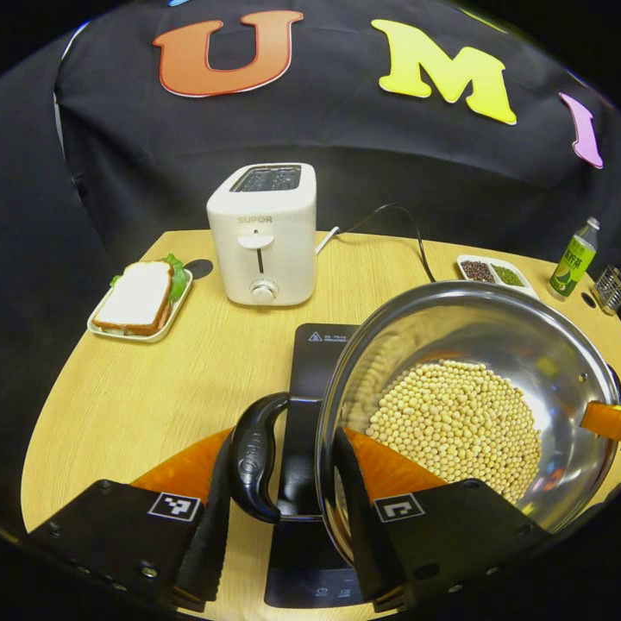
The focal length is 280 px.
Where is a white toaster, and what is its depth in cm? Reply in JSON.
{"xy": [261, 205], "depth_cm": 25.4}
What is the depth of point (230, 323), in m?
0.339
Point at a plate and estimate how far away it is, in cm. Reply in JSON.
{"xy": [93, 329], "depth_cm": 29.9}
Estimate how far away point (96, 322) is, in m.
0.292
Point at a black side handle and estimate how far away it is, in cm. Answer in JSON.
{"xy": [254, 436], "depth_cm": 11.9}
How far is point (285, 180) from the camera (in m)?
0.307
